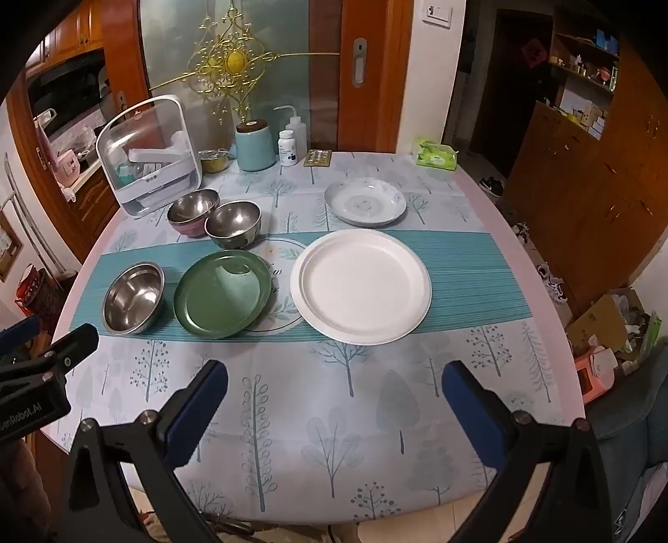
Looking at the point at (210, 228) and the point at (320, 118), what sits nearer the lens is the point at (210, 228).
From the lens, the point at (254, 318) is about 35cm away.
Looking through the camera, the point at (530, 194) is about 151cm away.
The depth offset of the point at (224, 80) relative to the point at (350, 353) is 16cm.
The estimated depth of the point at (257, 221) from the camera is 42cm.
distance from the point at (320, 118) to the point at (210, 228) is roughly 51cm
Straight-line distance, the point at (257, 221) to the point at (224, 80): 52cm.
